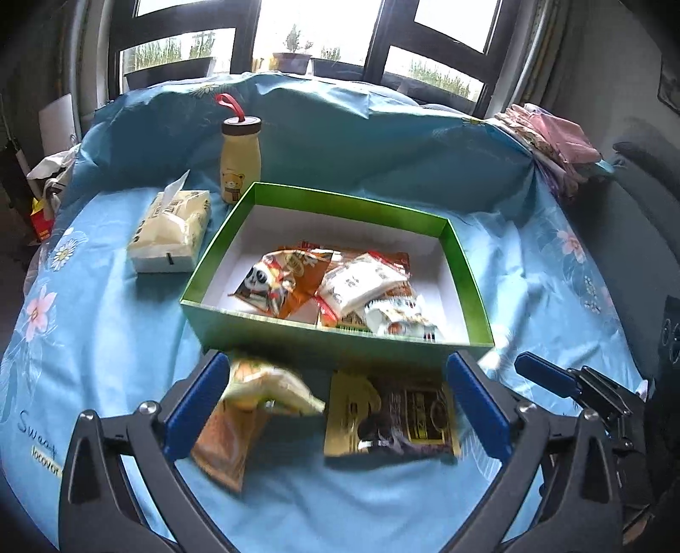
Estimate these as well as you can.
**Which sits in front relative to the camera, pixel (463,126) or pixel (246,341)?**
pixel (246,341)

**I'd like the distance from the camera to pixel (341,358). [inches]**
around 8in

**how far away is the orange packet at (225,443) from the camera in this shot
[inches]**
around 6in

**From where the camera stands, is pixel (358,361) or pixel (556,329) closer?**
pixel (358,361)

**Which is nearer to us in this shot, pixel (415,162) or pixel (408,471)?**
pixel (408,471)

